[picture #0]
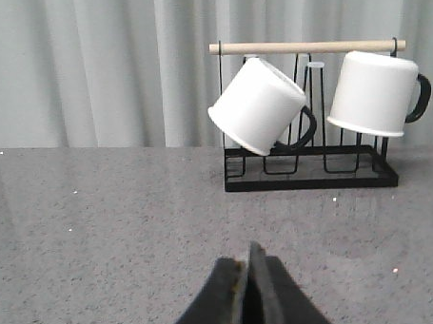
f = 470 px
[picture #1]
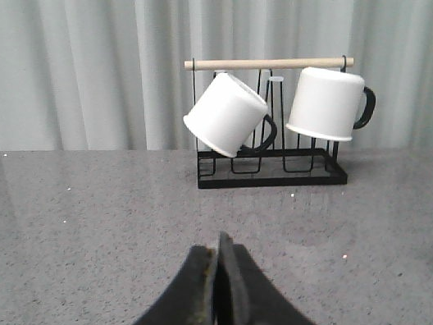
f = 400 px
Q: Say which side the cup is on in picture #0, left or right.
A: right
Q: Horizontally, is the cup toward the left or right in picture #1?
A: right
